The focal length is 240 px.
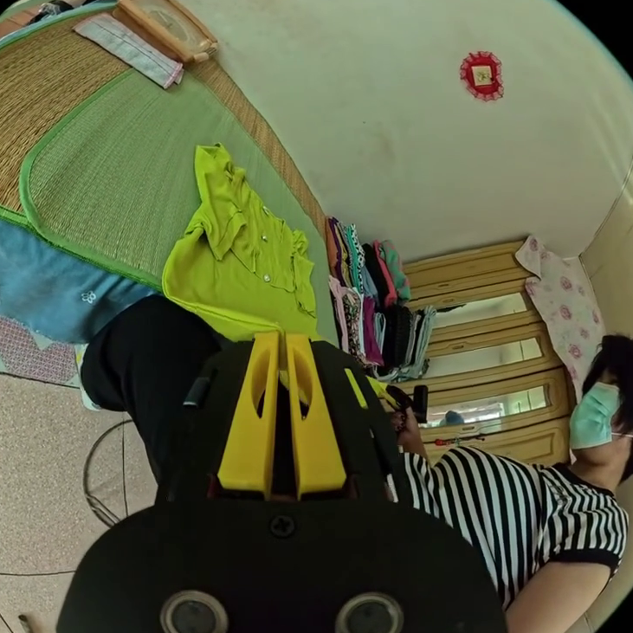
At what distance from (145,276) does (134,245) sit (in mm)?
56

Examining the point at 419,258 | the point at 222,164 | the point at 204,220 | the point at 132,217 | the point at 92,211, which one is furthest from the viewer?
the point at 419,258

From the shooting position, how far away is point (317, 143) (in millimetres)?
1169

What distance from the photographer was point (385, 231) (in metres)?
1.904

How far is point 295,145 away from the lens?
46.10 inches

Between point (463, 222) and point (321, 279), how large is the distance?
145.1 cm

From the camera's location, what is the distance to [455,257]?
2105 mm

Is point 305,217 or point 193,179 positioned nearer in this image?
point 193,179

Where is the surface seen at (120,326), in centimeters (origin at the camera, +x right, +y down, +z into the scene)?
(-30.3, 0.9, 30.1)

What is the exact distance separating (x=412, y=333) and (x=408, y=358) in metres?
0.174

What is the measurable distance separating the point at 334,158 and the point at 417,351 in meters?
1.329

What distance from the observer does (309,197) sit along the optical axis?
140.7 centimetres

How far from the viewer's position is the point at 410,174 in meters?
1.379

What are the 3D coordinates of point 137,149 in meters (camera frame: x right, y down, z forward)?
(-0.332, -0.344, 0.331)

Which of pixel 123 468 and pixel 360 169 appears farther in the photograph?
pixel 360 169

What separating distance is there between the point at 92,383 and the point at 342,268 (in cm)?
134.4

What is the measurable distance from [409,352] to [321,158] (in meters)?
1.353

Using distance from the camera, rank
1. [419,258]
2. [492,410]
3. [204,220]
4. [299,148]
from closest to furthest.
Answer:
[204,220] → [299,148] → [492,410] → [419,258]

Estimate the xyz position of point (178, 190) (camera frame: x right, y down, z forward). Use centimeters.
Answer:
(-28.1, -27.9, 43.0)

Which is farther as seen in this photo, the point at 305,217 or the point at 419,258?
the point at 419,258

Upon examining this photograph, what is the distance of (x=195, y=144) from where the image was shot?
505 millimetres

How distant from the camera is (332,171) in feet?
4.442

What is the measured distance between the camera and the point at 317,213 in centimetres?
150.8
